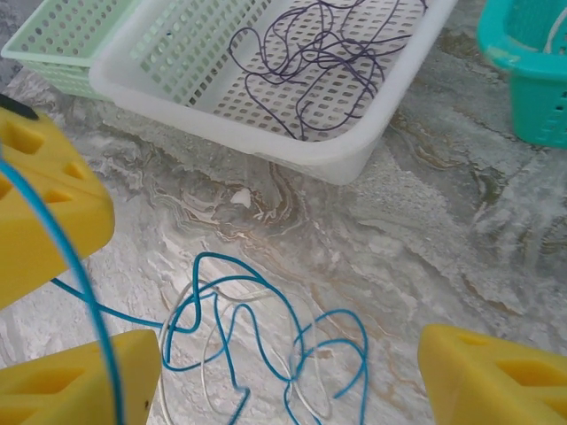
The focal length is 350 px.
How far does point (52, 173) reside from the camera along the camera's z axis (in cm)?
9.2

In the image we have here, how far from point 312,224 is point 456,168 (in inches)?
4.69

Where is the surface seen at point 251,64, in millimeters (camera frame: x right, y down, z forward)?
(-37, -165, 382)

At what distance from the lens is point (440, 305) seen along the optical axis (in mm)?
227

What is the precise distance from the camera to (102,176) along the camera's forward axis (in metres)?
0.391

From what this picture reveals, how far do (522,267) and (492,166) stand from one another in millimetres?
78

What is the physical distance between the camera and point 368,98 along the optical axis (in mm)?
310

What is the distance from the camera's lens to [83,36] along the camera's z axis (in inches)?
19.57

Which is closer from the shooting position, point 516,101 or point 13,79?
point 516,101

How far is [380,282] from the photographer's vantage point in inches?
9.66

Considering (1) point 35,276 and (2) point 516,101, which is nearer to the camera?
(1) point 35,276

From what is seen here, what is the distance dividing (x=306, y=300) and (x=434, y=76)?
8.88 inches

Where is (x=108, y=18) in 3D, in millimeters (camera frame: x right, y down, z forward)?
(-267, -296, 519)

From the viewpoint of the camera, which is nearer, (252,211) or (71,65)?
(252,211)

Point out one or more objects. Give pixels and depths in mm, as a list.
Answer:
- grey marbled tabletop (425, 248): 246 mm

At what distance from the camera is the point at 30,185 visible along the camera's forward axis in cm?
8.3

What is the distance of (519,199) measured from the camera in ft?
0.785

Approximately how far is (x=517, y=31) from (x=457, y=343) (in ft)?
0.704
